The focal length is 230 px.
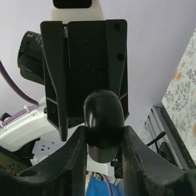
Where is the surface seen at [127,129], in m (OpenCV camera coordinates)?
(0.017, 0.018, 0.131)

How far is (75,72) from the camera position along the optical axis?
0.238 m

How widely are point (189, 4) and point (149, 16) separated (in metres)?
0.123

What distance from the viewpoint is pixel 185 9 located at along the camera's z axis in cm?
67.2

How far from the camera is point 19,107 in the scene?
827 millimetres

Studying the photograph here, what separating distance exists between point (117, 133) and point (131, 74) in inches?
25.71

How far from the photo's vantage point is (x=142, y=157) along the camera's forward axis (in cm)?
8.8

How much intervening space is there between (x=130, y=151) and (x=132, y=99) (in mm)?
716

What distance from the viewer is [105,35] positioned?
0.767 ft

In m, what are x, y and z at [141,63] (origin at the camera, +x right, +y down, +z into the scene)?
(0.146, -0.114, 0.747)

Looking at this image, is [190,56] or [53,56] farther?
[190,56]

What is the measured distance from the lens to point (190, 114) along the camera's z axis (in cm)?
53.7

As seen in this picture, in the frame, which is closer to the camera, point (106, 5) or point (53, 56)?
point (53, 56)

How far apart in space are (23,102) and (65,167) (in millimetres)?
779

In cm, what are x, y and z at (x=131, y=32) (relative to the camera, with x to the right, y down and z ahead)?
(10.5, -20.7, 70.5)

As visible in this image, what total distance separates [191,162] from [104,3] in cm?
50.2

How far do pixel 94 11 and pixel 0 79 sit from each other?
627 millimetres

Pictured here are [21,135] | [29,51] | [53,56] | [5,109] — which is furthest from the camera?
[5,109]

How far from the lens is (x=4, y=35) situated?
2.354 feet

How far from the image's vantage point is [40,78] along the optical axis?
1.096ft

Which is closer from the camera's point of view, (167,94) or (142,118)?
(167,94)

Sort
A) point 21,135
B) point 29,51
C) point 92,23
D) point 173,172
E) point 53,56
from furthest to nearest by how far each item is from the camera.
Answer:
point 21,135 > point 29,51 > point 92,23 > point 53,56 > point 173,172

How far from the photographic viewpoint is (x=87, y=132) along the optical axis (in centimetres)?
13.2
